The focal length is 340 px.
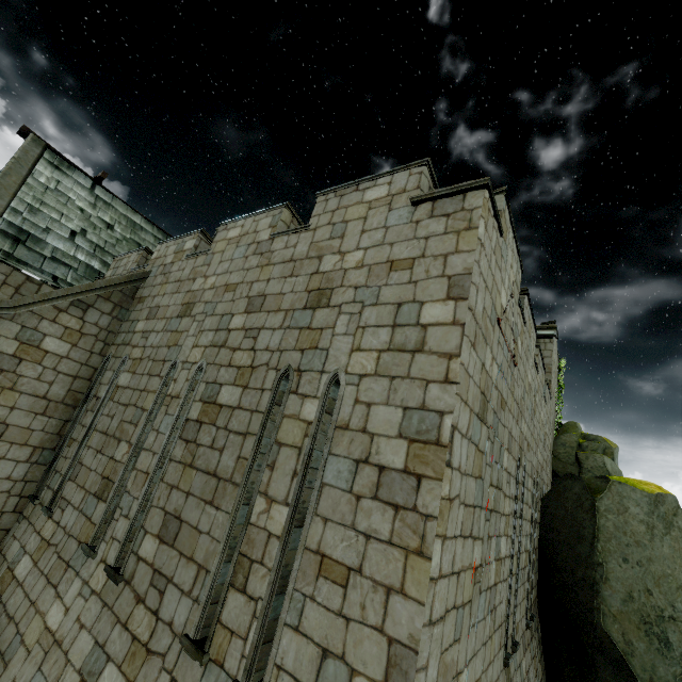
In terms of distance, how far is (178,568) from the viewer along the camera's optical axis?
4.73m

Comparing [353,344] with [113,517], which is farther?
[113,517]

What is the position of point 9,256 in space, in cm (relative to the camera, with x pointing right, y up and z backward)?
(-1008, 257, -1036)

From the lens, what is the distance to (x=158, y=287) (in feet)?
30.4

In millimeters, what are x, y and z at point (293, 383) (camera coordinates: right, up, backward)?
(-707, -628, -5086)

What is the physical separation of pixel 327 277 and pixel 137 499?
16.4ft

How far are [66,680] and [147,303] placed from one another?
7.39m

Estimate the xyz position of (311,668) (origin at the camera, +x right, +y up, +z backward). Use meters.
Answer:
(-0.29, -3.21, -3.34)

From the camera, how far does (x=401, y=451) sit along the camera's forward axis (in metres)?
3.79

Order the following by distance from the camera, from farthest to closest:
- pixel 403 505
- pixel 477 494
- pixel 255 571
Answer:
1. pixel 477 494
2. pixel 255 571
3. pixel 403 505

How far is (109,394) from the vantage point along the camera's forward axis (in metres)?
8.20

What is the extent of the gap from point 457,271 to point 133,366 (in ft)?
24.6

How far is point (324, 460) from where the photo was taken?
4227mm

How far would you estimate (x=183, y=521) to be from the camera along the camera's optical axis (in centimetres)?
506

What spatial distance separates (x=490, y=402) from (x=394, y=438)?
203 centimetres

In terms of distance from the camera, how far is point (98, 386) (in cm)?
855

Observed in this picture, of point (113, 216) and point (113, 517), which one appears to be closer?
point (113, 517)

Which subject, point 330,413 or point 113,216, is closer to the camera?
point 330,413

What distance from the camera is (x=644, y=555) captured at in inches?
348

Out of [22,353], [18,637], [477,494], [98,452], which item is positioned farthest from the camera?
[22,353]

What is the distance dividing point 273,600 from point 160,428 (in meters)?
3.86

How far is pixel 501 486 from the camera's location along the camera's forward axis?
576 centimetres

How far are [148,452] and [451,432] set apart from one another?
551cm
